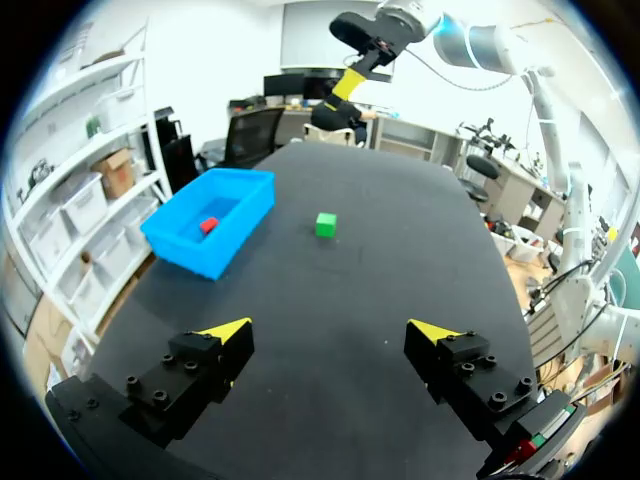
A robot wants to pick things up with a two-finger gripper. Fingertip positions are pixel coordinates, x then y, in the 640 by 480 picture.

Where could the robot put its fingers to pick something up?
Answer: [[311, 227], [340, 230]]

